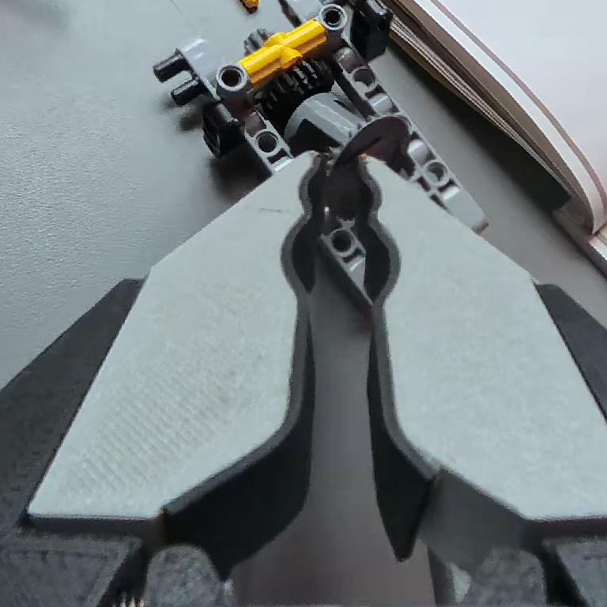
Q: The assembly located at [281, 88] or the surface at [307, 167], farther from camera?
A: The assembly located at [281, 88]
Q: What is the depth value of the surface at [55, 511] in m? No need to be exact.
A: Roughly 0.07m
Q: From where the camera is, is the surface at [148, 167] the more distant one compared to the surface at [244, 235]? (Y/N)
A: Y
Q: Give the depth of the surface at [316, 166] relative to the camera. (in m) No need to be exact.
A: Roughly 0.12m
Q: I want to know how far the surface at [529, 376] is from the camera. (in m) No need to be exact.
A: Roughly 0.08m
